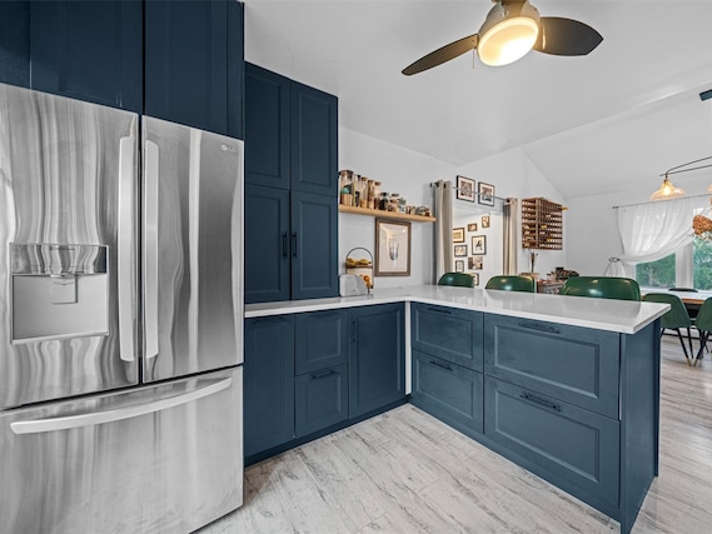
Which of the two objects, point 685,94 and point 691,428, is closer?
point 691,428

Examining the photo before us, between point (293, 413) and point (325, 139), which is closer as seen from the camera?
point (293, 413)

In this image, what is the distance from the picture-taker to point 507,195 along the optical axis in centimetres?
514

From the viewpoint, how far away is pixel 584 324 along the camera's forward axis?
4.81 ft

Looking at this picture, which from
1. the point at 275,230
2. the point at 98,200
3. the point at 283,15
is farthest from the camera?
the point at 275,230

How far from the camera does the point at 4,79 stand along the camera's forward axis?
104 centimetres

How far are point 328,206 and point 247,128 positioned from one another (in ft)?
2.63

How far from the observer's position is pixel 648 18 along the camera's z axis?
1714 millimetres

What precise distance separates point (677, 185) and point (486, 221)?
10.3ft

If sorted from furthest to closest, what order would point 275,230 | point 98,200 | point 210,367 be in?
point 275,230 > point 210,367 > point 98,200

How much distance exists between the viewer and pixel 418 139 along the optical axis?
131 inches

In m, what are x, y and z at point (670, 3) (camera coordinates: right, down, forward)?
(1.65, -1.39, 1.62)

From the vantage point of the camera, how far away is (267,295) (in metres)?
2.13

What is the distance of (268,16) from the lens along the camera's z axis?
1710 millimetres

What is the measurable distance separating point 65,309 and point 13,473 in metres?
0.55

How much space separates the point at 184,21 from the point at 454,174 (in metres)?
3.52

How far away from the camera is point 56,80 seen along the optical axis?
3.68 feet

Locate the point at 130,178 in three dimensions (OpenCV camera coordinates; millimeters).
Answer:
(-863, -342, 1159)

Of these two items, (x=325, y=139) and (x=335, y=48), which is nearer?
(x=335, y=48)

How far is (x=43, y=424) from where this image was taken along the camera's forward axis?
3.34ft

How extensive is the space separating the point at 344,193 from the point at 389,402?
184 centimetres

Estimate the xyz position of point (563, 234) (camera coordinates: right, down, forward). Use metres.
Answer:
(4.35, -0.69, 6.44)

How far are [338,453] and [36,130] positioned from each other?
6.97 feet
